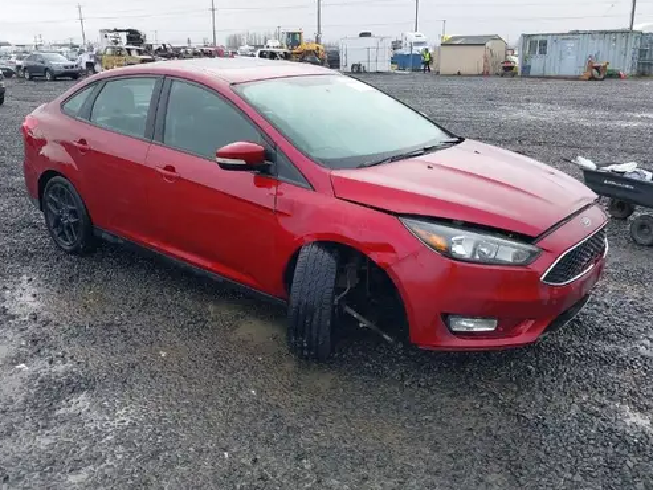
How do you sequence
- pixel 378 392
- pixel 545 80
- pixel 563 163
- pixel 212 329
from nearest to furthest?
pixel 378 392, pixel 212 329, pixel 563 163, pixel 545 80

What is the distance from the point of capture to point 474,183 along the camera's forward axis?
3.46 metres

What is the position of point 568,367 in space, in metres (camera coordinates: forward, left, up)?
(3.59, -1.35, -0.68)

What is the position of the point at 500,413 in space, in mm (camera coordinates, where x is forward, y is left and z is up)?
(3163, -852, -831)

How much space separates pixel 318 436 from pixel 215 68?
8.73 feet

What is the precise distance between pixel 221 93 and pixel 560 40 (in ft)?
124

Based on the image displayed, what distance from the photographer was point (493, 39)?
4348cm

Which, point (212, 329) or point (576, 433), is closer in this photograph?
point (576, 433)

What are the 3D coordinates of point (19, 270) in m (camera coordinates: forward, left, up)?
(5.03, 2.51, -0.21)

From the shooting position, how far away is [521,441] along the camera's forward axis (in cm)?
295

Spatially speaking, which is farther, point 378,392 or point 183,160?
point 183,160

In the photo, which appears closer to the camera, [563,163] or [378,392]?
[378,392]

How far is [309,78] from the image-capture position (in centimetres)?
448

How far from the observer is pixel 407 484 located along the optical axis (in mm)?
2670

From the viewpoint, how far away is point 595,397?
3299 millimetres

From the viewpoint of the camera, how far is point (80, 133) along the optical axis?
4806 millimetres

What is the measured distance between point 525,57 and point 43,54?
28.8 m

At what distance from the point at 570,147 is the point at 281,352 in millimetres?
8983

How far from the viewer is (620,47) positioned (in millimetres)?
36020

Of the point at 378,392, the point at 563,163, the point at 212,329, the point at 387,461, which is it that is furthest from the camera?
the point at 563,163

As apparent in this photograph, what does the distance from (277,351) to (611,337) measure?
205 centimetres

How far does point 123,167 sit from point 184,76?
78cm

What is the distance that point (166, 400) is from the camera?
127 inches
